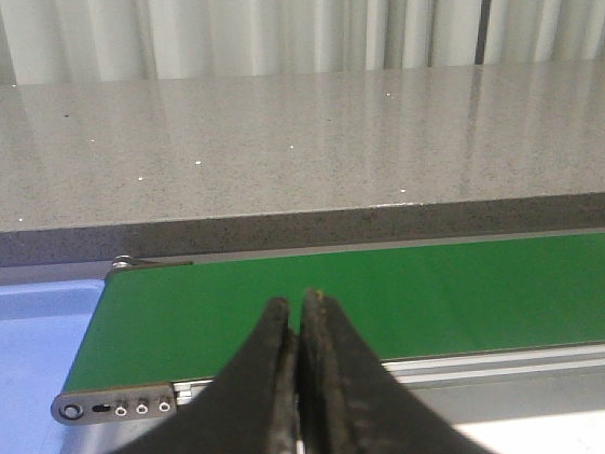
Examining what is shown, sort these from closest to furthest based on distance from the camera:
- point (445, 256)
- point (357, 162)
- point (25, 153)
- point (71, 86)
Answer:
point (445, 256)
point (357, 162)
point (25, 153)
point (71, 86)

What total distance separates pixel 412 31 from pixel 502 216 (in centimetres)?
68.3

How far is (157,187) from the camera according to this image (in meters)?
0.601

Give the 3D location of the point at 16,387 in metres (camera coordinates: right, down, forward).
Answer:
(-0.245, 0.138, 0.462)

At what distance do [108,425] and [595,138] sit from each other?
659 millimetres

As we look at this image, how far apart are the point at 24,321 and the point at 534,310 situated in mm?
480

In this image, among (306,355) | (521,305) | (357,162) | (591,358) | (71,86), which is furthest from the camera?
(71,86)

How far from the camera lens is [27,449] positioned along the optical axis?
1.332 feet

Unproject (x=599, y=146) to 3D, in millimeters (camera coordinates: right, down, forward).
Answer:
(374, -102, 669)

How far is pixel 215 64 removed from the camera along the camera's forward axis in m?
1.119

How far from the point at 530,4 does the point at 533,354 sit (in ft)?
3.189

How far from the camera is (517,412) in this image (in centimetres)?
42.3

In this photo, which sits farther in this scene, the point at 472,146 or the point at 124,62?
the point at 124,62

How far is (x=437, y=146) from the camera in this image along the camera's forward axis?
0.689 metres

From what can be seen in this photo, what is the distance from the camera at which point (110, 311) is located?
0.442 m

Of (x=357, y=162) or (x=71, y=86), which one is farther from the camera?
(x=71, y=86)

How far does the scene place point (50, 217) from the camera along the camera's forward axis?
0.540m

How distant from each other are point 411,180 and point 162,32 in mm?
709

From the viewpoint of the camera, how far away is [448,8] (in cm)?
110.2

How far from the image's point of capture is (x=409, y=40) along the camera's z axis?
43.99 inches

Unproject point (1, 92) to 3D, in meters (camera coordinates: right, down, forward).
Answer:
(-0.589, -0.264, 1.040)

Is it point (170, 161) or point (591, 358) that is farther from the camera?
point (170, 161)

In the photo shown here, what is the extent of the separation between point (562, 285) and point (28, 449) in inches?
17.41
